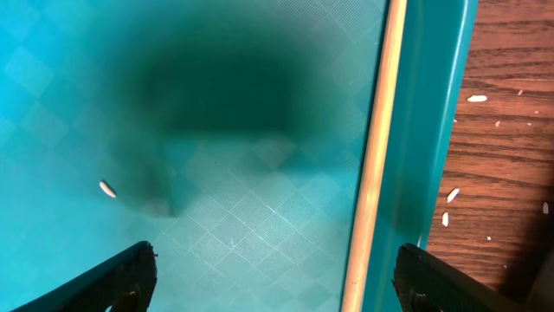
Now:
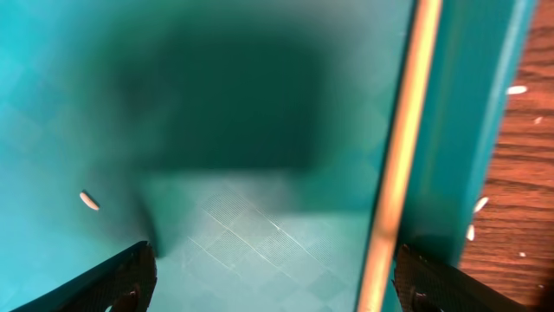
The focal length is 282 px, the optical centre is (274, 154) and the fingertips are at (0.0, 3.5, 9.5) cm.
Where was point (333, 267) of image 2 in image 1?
[323, 246]
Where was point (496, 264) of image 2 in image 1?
[467, 247]
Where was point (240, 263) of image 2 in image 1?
[240, 243]
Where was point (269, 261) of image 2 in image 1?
[265, 241]
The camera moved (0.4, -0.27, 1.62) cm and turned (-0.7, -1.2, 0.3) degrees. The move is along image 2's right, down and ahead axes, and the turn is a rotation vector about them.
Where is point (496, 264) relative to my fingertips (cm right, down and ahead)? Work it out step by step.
Match in image 1: (467, 247)
Lens distortion: small
Corrected for the turn = (467, 247) rotated by (0.7, 1.2, -0.3) degrees = (475, 243)
Shift in x = 475 - 496 = -21 px
Pixels from centre = 475 - 274 = 201 px
Depth = (focal length × move right - pixels from centre × move ahead) / shift = (282 × 0.4 - 201 × 1.62) / (-21) = (112.8 - 325.62) / (-21) = -212.82 / (-21) = 10.1 cm
Right of the camera ≈ 8.1 cm
Down from the camera ≈ 4.0 cm
Offset = (right, down, depth) - fingertips = (8.1, 4.0, 10.1) - (0.0, 3.5, 9.5) = (8.1, 0.5, 0.6) cm
Would the fingertips close on that exact spot? no
